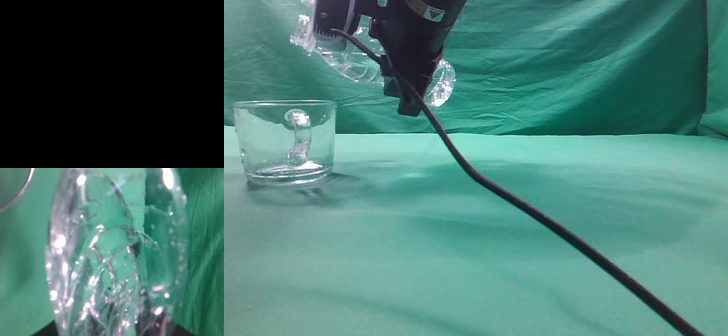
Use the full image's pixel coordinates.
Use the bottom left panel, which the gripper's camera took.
[request] I'm trying to figure out if the surface at column 190, row 324 or the surface at column 19, row 283 is closer to the camera. Which?
[reply] The surface at column 19, row 283
[request] How far does the surface at column 54, row 316 lie from the point of view of this shot?
[reply] 19 centimetres
[request] I'd like the distance from the camera to the surface at column 214, row 207.
[reply] 38 centimetres
[request] Work out whether the surface at column 151, row 324 or the surface at column 0, row 248 is the more distant one.
[reply] The surface at column 0, row 248
[request] I need to know: is the surface at column 42, row 281 over 7 centimetres from the camera? Yes or no?
[reply] Yes
